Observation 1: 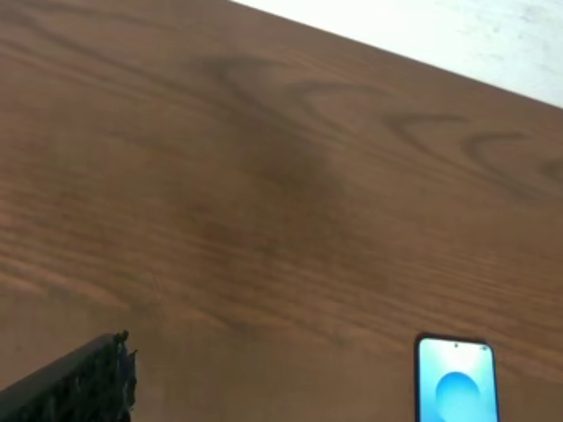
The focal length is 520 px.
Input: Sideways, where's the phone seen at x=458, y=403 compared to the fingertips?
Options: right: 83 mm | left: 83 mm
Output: right: 83 mm
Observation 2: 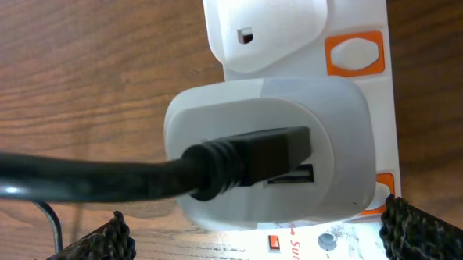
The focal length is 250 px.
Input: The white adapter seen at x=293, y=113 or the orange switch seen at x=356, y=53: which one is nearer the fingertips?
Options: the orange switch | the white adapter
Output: the white adapter
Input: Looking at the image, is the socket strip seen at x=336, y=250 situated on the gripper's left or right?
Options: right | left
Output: right
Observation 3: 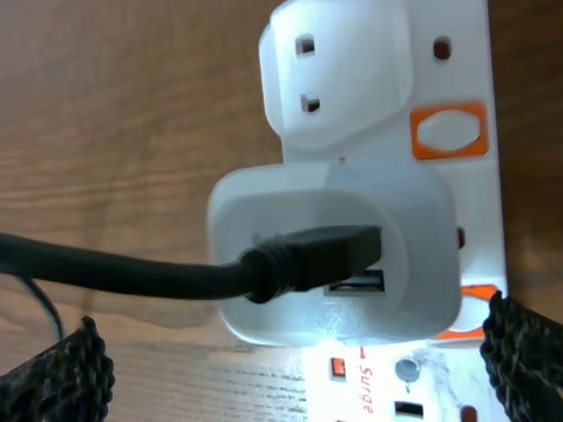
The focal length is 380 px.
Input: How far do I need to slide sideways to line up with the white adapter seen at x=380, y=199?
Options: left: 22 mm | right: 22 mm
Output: right: 22 mm
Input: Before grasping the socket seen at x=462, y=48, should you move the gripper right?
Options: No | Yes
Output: Yes
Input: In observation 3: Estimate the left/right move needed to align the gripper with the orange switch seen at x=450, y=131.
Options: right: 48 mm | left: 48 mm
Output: right: 48 mm
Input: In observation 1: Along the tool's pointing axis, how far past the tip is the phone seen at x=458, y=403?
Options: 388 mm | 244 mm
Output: 244 mm
